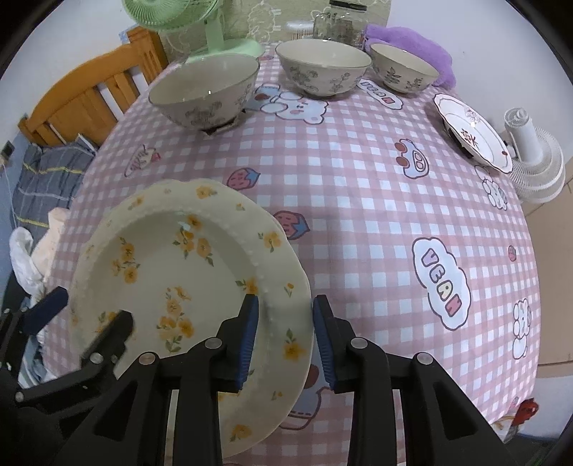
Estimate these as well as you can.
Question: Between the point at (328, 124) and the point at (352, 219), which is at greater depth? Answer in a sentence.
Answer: The point at (328, 124) is more distant.

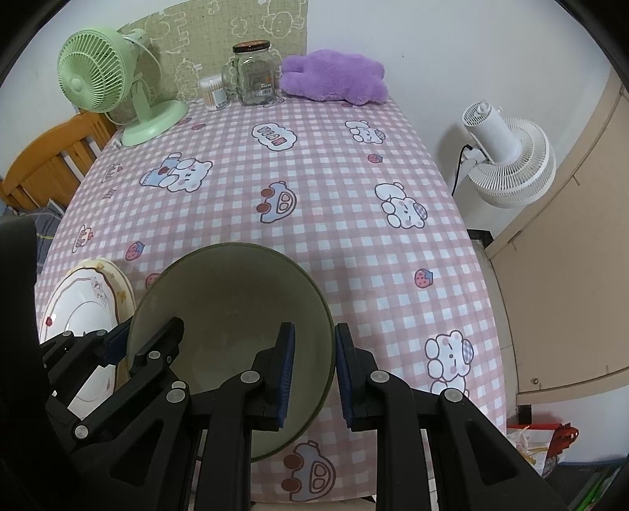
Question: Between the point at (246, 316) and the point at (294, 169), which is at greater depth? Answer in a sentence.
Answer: The point at (294, 169) is more distant.

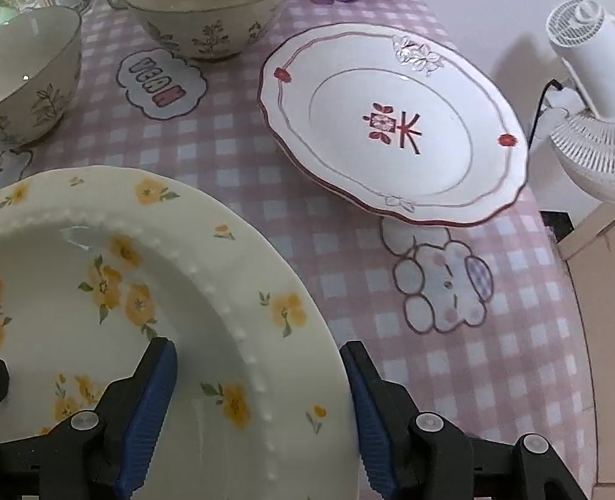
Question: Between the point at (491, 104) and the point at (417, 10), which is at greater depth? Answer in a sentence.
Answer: The point at (417, 10) is more distant.

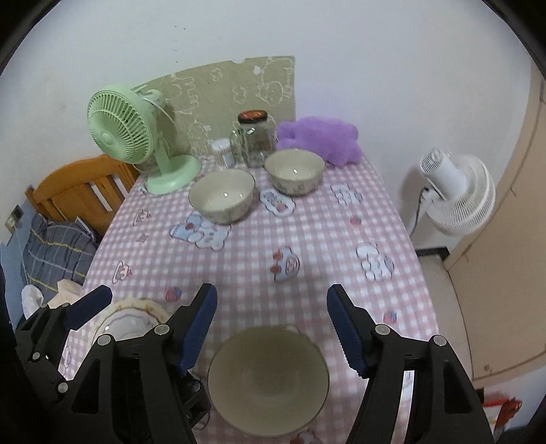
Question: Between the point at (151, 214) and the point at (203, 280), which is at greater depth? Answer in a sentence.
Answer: The point at (151, 214) is more distant.

